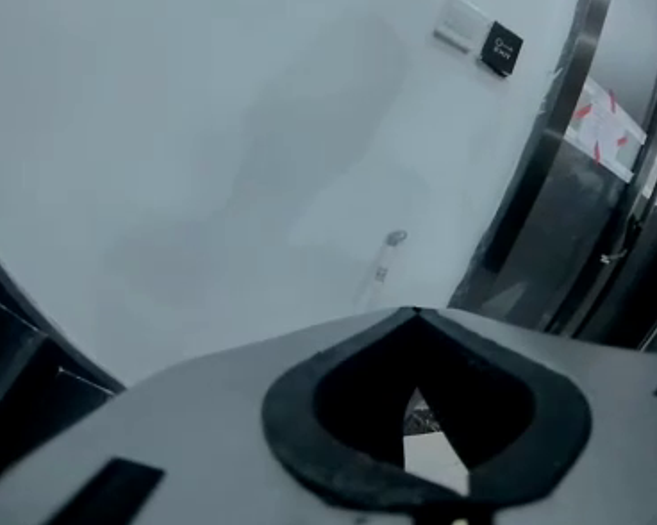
point 634,134 depth: 584 mm
point 338,102 depth: 420 mm
point 241,229 depth: 545 mm
point 345,290 depth: 638 mm
